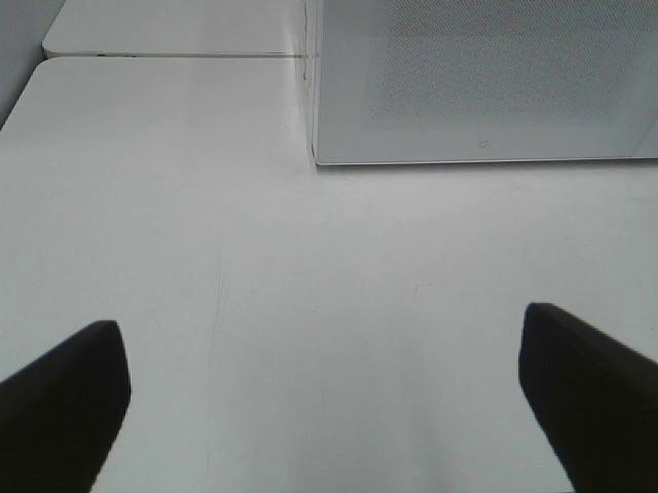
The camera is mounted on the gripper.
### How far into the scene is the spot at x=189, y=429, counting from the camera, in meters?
around 0.357 meters

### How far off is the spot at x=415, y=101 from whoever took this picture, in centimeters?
around 47.5 centimeters

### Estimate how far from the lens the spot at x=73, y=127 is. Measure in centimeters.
around 58.2 centimeters

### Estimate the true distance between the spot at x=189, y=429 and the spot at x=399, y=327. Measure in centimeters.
around 17.6 centimeters

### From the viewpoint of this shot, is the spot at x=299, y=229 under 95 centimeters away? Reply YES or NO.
YES

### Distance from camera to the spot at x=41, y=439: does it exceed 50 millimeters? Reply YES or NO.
YES

